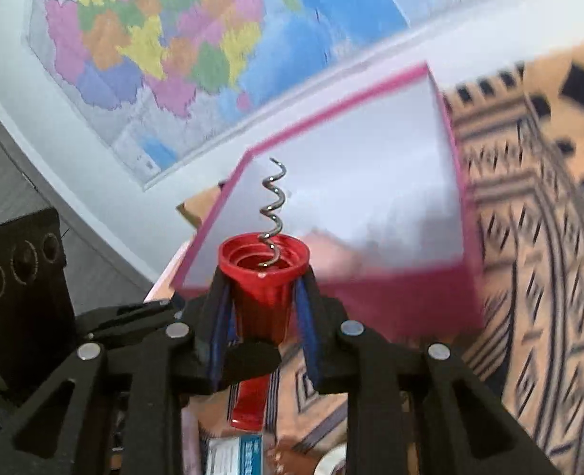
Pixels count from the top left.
### Less than 10 cm from the camera: is that where the wall map at (x=179, y=19) is?
[A] No [B] Yes
A

### Camera-to-point (x=87, y=184) range?
[A] 97.8 cm [B] 46.7 cm
A

### Please identify which of point (x=209, y=257) and point (x=14, y=202) is nearest the camera.
[A] point (x=209, y=257) [B] point (x=14, y=202)
A

### Who's closer to the camera, point (x=38, y=132) or point (x=274, y=246)?
[A] point (x=38, y=132) [B] point (x=274, y=246)
B

### Point (x=366, y=120) — depth?
[A] 33.0 cm [B] 51.6 cm
A

### How far is point (x=98, y=355) from me, looking through this camera?
[A] 6.3 cm [B] 23.8 cm [C] 9.8 cm [D] 15.3 cm
A

### how far is the wall map at (x=179, y=19) from point (x=14, y=202) in real life
[A] 261.6 cm [B] 131.0 cm
B

